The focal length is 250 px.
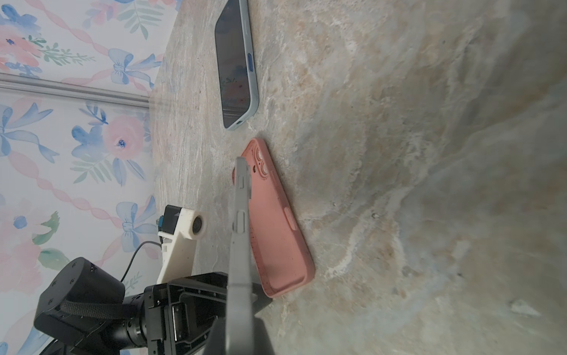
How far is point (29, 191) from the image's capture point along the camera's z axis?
0.555 m

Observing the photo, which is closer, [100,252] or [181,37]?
[181,37]

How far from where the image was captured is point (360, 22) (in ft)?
0.644

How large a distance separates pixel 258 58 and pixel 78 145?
687 millimetres

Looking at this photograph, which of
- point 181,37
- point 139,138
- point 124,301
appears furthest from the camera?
point 139,138

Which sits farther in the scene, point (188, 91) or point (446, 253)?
point (188, 91)

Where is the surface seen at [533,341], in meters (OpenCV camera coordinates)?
(0.105, 0.066, 0.128)

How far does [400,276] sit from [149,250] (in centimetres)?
72.8

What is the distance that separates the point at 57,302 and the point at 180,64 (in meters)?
0.463

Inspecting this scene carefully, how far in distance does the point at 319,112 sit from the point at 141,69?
2.251ft

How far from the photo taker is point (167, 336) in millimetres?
214

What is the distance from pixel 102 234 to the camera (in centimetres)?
63.5

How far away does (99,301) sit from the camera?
0.230 metres

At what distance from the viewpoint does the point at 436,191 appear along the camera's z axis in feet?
0.516

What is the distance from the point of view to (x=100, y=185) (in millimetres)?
670

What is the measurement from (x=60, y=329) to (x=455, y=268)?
33.2 cm

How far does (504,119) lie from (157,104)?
2.420 feet

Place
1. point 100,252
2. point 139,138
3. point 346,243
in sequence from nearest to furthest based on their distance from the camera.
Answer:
1. point 346,243
2. point 100,252
3. point 139,138

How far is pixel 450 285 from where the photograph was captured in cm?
15.1

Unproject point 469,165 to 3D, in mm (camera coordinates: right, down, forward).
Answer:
(91, -5, 147)

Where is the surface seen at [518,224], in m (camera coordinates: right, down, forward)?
(0.102, 0.020, 0.133)

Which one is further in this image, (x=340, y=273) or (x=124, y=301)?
(x=124, y=301)

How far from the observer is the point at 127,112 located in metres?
0.781
